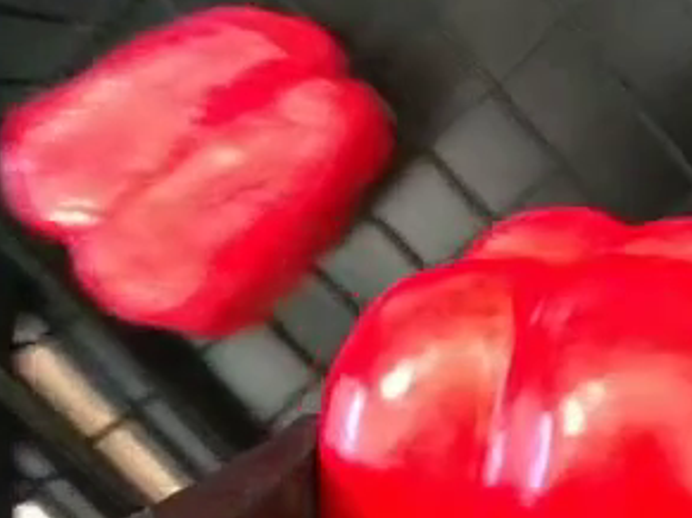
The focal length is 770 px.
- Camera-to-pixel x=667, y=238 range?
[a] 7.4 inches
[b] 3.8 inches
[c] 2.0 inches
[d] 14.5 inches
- b
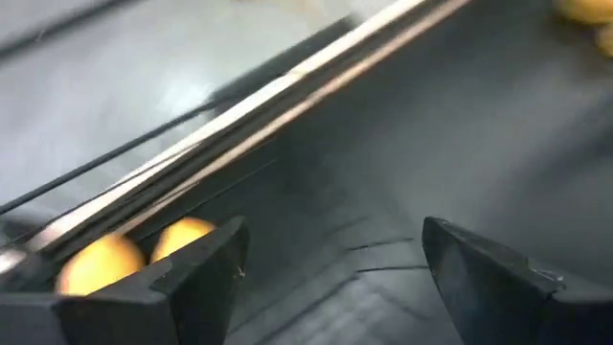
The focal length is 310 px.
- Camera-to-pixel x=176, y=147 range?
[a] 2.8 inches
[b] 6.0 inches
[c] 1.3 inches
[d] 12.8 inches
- d
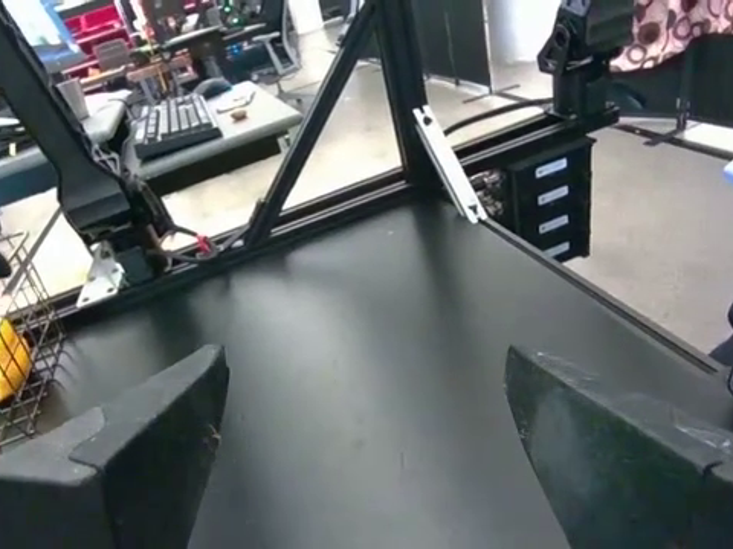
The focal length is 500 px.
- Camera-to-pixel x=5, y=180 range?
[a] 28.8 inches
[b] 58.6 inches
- a
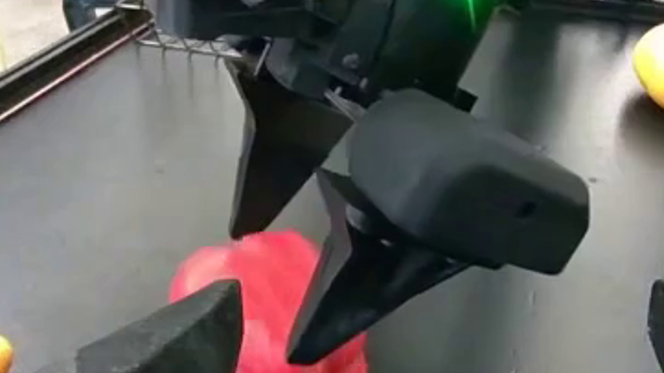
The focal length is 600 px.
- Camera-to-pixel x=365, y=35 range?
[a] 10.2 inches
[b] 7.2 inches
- b
